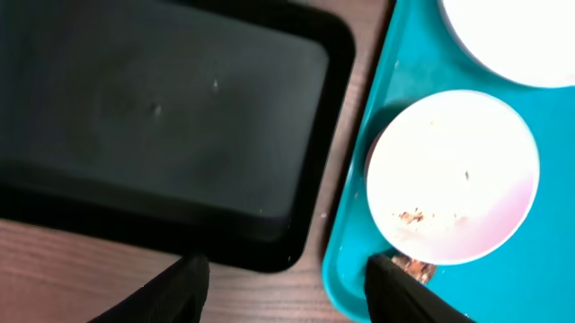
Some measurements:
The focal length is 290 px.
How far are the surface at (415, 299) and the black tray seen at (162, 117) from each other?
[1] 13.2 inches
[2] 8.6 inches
[2] 8.6 inches
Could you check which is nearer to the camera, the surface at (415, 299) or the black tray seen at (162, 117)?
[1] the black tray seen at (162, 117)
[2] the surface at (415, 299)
[2] the surface at (415, 299)
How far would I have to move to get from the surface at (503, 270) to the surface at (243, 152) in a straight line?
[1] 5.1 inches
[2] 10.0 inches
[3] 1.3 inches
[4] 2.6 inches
[2] 10.0 inches
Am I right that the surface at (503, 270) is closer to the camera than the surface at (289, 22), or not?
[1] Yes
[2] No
[2] No
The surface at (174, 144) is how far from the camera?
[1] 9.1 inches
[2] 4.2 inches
[1] 9.1 inches
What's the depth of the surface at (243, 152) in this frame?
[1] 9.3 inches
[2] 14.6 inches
[1] 9.3 inches
